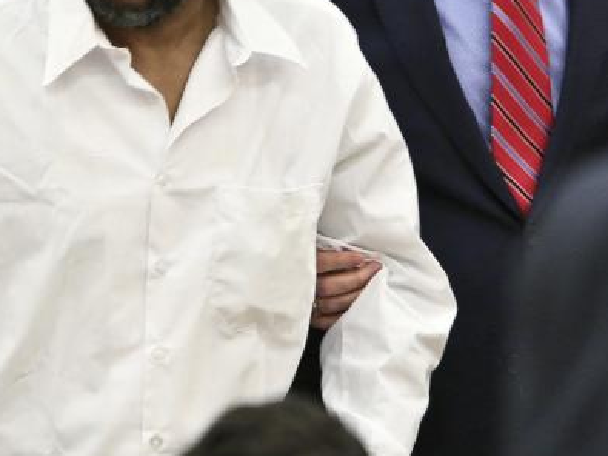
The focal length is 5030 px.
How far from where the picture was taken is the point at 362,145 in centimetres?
624

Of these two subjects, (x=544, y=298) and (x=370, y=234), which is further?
(x=370, y=234)

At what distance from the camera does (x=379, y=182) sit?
6.27 meters

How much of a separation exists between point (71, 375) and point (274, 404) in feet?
3.52

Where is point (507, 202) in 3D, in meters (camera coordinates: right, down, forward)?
(0.27, -0.03, 6.67)

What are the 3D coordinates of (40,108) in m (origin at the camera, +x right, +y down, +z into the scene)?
(-0.31, -0.14, 6.01)

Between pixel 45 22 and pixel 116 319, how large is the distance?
0.42 meters

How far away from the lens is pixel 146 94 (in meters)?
6.04

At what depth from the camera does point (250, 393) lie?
19.6 ft

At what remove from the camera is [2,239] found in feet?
19.5

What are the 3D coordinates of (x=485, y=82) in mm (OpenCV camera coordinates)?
(245, -196, 6800)

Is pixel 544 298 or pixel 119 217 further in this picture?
pixel 119 217

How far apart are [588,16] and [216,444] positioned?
2185mm

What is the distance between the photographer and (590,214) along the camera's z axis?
10.5ft

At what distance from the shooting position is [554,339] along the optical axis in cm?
319

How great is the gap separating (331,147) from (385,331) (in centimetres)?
24

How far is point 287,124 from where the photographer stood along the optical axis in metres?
6.16

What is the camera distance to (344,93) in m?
6.23

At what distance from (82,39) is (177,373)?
43cm

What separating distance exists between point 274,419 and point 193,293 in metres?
1.14

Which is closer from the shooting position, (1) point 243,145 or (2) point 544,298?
(2) point 544,298
